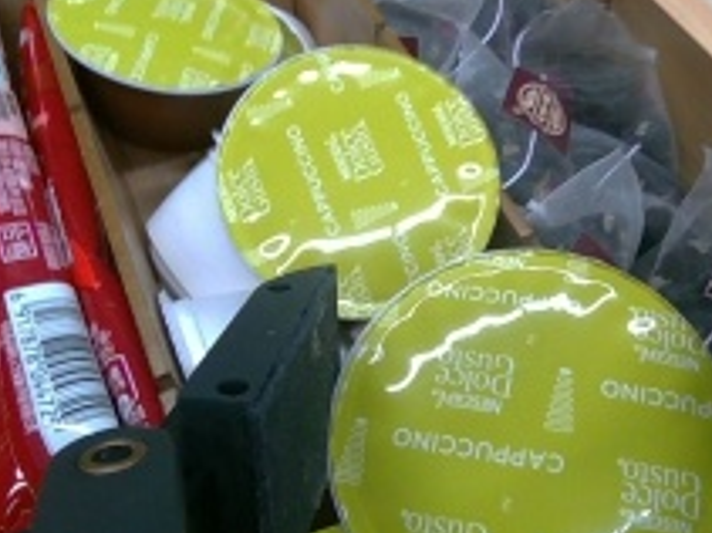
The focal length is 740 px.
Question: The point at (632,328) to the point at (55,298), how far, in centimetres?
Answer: approx. 10.3 cm

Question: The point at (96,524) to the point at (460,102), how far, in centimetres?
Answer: approx. 10.7 cm

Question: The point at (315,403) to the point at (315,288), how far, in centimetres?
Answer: approx. 1.5 cm

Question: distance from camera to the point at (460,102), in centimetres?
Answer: approx. 14.4 cm

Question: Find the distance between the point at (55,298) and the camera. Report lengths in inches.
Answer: approx. 5.5 in

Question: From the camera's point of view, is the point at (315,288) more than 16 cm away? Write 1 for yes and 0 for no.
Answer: 0

